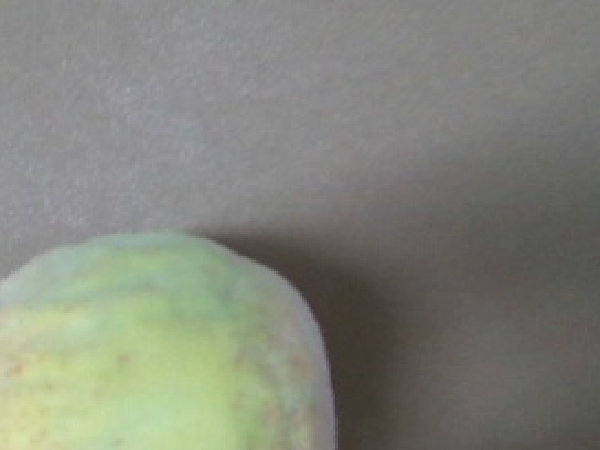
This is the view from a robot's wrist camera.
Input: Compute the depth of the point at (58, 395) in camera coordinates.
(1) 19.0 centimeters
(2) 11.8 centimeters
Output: 2
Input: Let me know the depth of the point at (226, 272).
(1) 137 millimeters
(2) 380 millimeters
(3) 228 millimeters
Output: 1
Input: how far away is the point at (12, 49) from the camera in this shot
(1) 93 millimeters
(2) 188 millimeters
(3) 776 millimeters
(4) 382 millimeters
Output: 2
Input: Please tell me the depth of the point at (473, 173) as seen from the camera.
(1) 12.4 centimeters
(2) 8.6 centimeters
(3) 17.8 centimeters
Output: 3
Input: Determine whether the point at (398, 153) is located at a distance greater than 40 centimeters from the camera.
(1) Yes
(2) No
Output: 2
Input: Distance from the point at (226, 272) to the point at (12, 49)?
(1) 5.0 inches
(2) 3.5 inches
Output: 2
